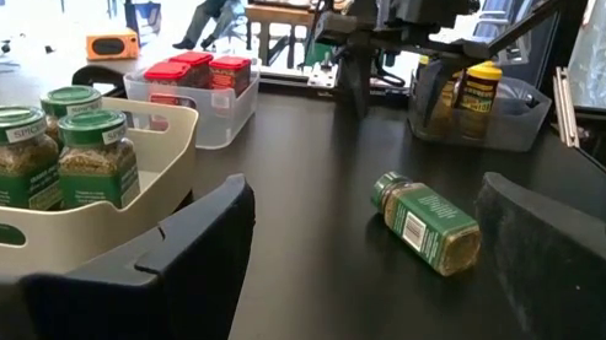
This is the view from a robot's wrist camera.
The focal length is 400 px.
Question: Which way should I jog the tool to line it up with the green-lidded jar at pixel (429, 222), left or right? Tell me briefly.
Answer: Right, judging by the image.

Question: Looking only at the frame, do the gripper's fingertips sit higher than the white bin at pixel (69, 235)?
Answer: Yep.

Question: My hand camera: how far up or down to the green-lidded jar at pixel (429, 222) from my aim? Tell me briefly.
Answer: Move 13.7cm down.

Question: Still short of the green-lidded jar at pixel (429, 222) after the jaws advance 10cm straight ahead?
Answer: Yep.

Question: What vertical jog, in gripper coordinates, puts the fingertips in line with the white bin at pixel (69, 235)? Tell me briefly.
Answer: It's 10.2cm down in the gripper's frame.

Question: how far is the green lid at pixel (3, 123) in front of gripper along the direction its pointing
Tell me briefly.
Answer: 16.8cm more.

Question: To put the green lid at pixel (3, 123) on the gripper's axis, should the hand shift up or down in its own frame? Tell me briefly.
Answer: Go down.

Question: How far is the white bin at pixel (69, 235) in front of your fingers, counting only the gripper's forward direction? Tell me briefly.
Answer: Roughly 12.5cm ahead of the tips.

